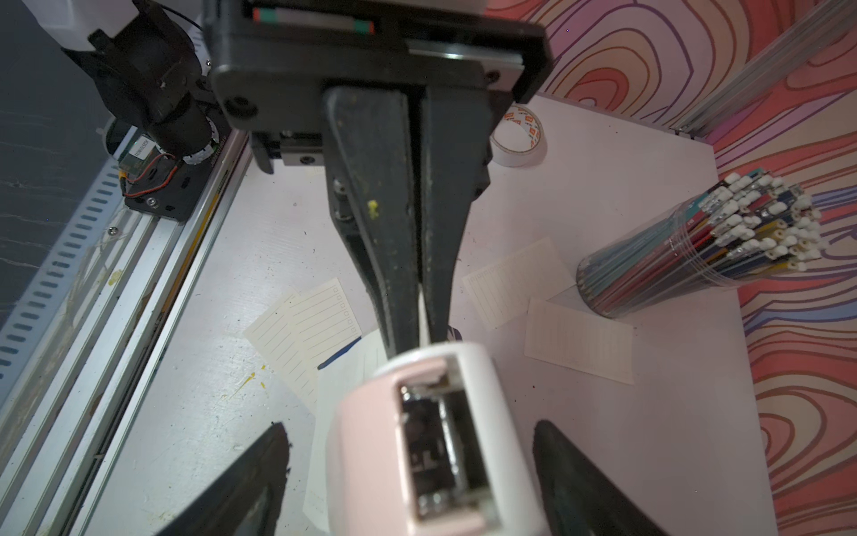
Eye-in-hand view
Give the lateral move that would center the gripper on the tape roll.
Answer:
0.139 meters right
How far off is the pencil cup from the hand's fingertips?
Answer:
roughly 0.326 meters
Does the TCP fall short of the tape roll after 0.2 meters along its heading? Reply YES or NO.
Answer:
YES
